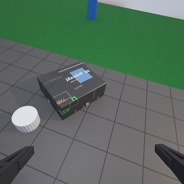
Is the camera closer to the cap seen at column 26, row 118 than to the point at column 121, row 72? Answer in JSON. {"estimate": true}
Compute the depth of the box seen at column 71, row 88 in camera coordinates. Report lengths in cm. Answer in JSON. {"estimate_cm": 17.5}
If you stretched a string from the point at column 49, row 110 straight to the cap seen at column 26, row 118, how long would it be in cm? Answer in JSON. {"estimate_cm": 3.7}
